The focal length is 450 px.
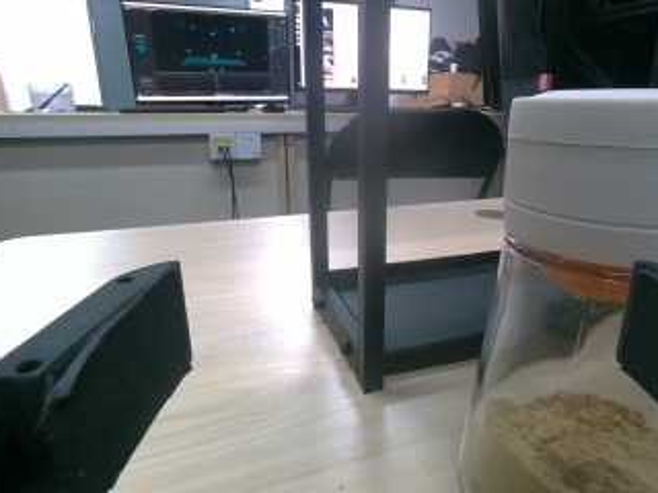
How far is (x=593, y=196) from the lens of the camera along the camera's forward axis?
0.338ft

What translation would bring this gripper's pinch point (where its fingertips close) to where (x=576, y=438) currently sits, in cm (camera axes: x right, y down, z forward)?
(5.2, 4.6, 0.7)

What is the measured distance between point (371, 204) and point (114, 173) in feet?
5.02

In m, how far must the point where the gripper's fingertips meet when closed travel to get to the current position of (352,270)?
0.24

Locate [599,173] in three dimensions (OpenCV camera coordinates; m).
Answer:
(0.064, -0.017, 0.101)

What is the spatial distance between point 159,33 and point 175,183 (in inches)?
25.11

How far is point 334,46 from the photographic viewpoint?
1.93m

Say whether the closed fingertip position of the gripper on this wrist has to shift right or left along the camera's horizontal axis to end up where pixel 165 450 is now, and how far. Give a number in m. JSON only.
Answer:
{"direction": "left", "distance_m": 0.090}

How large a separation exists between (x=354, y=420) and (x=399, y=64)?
6.678ft

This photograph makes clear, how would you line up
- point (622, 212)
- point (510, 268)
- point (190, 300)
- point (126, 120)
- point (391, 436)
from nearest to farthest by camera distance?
point (622, 212) < point (510, 268) < point (391, 436) < point (190, 300) < point (126, 120)

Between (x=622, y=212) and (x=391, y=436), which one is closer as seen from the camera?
(x=622, y=212)

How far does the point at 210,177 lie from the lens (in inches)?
64.87

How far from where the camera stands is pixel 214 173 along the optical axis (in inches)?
64.96

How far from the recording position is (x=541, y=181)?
11.3cm

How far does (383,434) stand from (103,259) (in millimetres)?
374

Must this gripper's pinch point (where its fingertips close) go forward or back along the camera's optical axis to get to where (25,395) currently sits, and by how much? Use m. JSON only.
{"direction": "back", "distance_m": 0.057}

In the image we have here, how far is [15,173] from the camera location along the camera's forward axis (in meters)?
1.45

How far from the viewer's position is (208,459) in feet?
0.65

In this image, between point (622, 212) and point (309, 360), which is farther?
point (309, 360)

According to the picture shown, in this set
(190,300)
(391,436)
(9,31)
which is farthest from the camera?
(9,31)

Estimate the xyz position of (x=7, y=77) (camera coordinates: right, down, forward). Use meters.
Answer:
(-2.416, -1.279, 3.517)

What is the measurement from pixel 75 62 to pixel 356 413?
4.20 meters

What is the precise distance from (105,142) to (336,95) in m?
0.97

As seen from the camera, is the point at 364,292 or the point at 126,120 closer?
the point at 364,292

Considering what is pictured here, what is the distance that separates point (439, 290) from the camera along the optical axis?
342mm

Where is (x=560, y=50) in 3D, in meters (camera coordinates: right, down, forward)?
(0.821, -0.697, 1.528)

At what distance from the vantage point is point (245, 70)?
1.92 m
